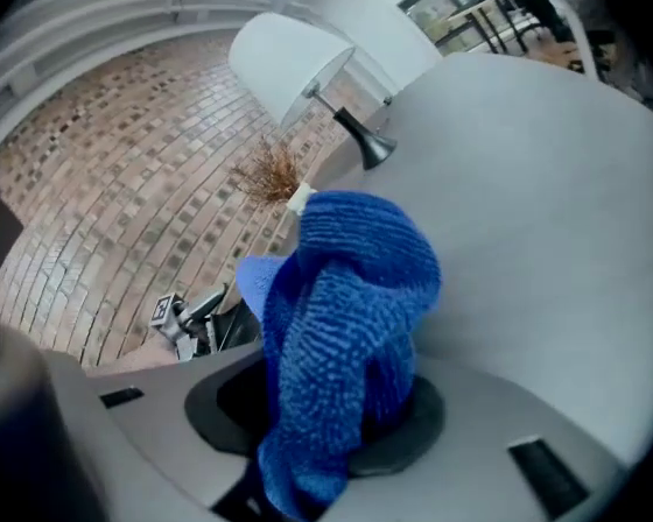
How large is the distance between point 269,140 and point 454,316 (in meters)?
1.078

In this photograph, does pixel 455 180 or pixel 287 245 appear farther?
pixel 287 245

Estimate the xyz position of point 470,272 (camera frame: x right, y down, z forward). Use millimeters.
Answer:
(114, 9, 120)

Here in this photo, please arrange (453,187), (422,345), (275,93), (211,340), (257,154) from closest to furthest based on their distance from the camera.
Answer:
(422,345) → (453,187) → (275,93) → (211,340) → (257,154)

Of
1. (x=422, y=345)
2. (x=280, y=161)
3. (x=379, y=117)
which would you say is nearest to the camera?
(x=422, y=345)

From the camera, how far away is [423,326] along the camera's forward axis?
13.1 centimetres

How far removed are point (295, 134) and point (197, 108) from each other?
0.591m

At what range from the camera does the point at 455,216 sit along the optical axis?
0.501 feet

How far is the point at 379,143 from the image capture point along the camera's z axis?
324 mm

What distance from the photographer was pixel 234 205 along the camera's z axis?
65.1 cm

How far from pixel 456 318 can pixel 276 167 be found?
0.476m

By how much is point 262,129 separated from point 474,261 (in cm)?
110.7

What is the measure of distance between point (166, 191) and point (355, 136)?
67.8 centimetres

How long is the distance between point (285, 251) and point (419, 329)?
0.494 meters

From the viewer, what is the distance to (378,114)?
556mm

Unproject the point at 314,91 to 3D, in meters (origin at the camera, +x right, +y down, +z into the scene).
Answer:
(-0.017, -0.336, 0.264)

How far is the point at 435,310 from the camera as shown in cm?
13.0

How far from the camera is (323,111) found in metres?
1.214

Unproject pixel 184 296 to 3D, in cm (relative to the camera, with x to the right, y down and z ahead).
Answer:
(-47.1, 12.4, 47.9)

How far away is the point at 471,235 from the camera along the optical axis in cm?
13.1

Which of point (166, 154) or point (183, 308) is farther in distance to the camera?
point (166, 154)

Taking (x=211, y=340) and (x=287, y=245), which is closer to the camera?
(x=211, y=340)

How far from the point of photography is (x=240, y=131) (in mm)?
718
